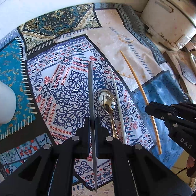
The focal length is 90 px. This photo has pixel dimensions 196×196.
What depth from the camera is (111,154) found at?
6.6 centimetres

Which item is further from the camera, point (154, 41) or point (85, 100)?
point (154, 41)

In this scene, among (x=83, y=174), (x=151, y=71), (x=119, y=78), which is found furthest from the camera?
(x=151, y=71)

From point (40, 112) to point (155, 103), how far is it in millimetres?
208

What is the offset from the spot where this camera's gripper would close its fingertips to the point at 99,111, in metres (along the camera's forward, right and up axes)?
(0.032, 0.010, 0.010)

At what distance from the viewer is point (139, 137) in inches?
6.42

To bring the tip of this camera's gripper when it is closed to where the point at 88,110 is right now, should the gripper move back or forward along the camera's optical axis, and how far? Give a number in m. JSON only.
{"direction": "forward", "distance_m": 0.030}

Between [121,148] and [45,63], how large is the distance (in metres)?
0.205

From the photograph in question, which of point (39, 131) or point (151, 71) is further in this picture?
point (151, 71)

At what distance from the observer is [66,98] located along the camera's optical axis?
6.29 inches

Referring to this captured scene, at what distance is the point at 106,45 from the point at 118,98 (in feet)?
0.459

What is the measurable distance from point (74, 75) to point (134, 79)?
0.130 m

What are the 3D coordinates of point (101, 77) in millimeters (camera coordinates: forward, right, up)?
(182, 7, 41)

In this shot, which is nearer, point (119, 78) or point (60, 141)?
point (60, 141)

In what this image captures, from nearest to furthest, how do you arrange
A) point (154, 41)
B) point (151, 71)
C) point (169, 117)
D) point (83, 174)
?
1. point (169, 117)
2. point (83, 174)
3. point (151, 71)
4. point (154, 41)

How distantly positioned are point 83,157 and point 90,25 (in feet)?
1.071

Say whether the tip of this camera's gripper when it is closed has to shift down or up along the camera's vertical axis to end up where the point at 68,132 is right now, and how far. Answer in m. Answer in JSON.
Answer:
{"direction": "down", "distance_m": 0.025}

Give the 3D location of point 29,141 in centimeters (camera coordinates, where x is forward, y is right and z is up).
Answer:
(12.4, -12.8, -8.4)

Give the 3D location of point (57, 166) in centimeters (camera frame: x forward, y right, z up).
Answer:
(4.5, -2.6, -4.6)

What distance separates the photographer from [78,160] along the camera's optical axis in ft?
0.439

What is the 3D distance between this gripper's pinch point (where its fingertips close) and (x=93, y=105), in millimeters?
23

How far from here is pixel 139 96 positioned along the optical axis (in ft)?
0.613

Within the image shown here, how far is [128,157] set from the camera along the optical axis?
0.213 feet

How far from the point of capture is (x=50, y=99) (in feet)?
0.504

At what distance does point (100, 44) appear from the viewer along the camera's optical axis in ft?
0.676

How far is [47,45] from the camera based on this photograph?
0.183m

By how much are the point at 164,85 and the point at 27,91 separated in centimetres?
33.7
